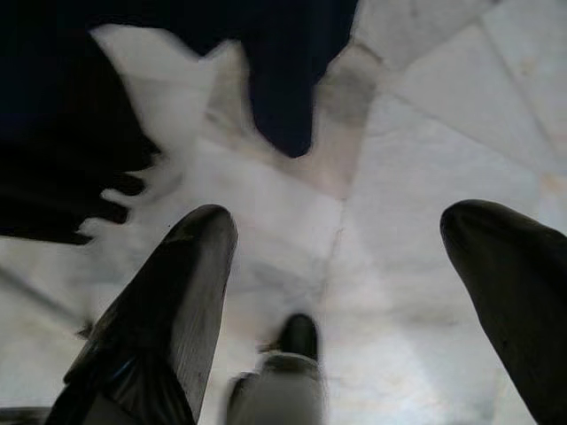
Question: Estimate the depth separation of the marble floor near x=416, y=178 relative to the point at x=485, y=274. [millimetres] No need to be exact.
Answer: 571 mm

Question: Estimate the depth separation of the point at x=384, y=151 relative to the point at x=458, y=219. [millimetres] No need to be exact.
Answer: 571 mm

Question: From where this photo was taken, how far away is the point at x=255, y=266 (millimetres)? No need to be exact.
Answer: 644 mm

